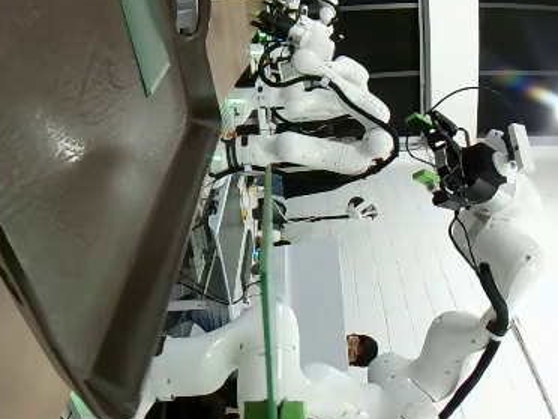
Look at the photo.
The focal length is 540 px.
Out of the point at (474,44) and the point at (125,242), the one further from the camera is the point at (474,44).
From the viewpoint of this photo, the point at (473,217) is 0.89 m away.
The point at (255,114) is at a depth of 2.78 m.
